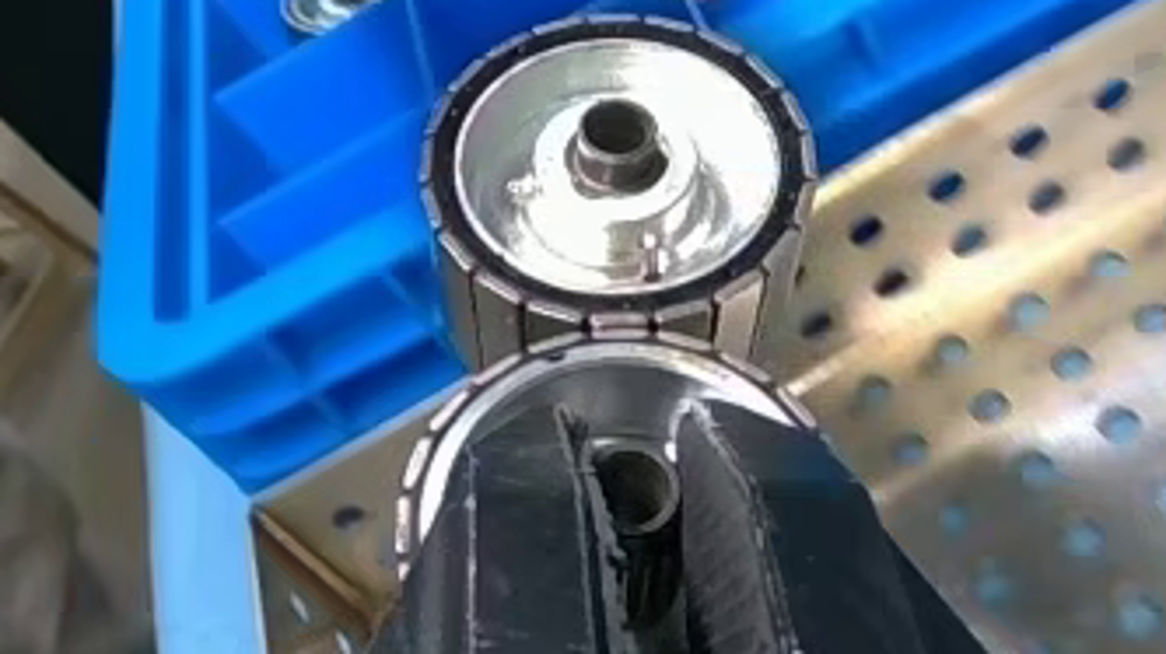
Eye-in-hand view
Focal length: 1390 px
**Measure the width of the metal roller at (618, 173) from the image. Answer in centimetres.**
3.3cm

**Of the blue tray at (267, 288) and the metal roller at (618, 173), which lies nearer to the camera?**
The metal roller

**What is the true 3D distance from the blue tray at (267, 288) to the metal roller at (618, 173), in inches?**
5.6in

